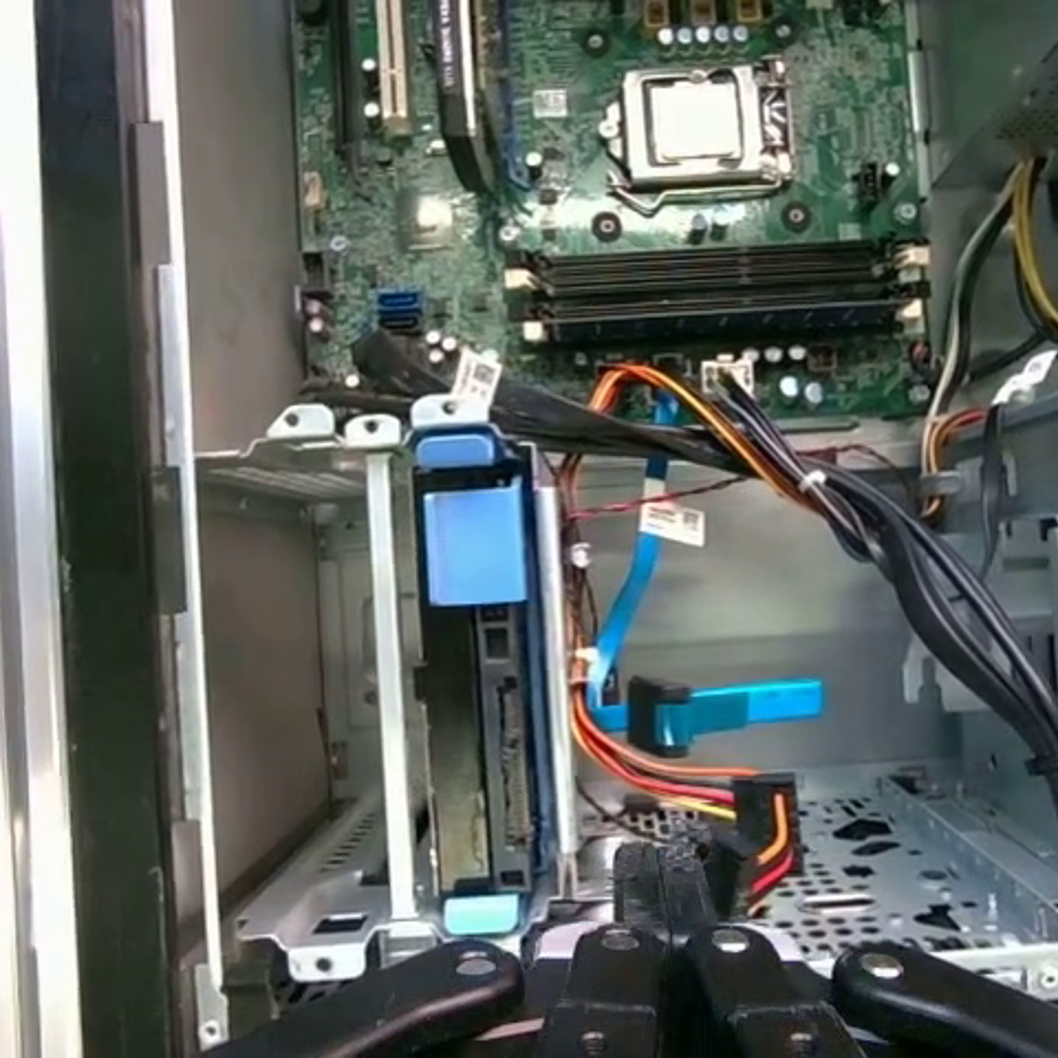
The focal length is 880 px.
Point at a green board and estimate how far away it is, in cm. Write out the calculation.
Position in the image: (397, 221)
Edge pixels: (303, 198), (918, 198)
Span in the image = 918 - 303 = 615 px
Physical span ~ 24.2 cm
Distance from the camera = focal length * physical span / span in the image = 880 * 24.2 / 615 = 34.6 cm
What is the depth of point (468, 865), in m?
0.202
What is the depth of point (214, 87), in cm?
27.3
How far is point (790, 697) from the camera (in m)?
0.189
